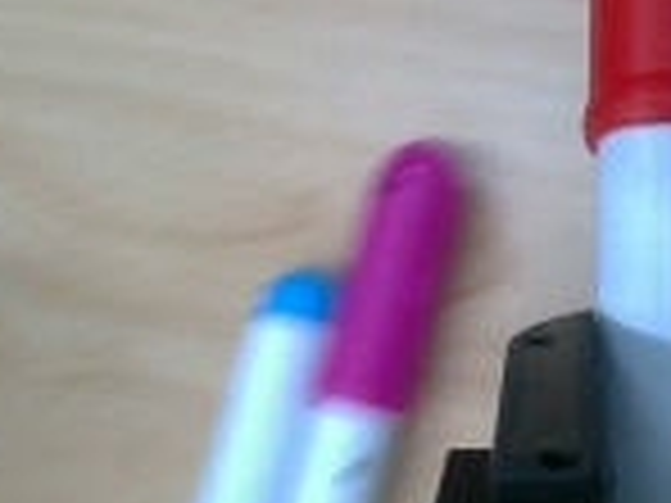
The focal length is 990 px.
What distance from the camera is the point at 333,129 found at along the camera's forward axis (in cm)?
19.8

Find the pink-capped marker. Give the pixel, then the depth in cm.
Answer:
(383, 346), 16.3 cm

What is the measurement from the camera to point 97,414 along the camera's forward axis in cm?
20.7

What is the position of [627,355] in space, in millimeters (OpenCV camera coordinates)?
(29, 10, 95)

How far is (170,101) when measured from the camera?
22.0 cm

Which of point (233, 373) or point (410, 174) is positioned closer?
point (410, 174)

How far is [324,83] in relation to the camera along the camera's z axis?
0.202 meters

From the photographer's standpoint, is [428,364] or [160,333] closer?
[428,364]

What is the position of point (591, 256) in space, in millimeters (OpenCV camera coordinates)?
(43, 0, 164)

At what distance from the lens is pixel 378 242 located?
0.548 ft

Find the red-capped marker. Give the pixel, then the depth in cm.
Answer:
(659, 224), 9.8 cm

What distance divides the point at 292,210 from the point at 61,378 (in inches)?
2.34

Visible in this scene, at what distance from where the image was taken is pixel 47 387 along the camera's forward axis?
21.5 cm

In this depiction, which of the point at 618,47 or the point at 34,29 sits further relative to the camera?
the point at 34,29

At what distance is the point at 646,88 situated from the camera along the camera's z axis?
0.101 metres

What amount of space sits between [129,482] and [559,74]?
11.2 centimetres

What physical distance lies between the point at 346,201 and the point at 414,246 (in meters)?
0.030

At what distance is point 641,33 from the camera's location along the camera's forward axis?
104 mm

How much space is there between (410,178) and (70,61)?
0.101m
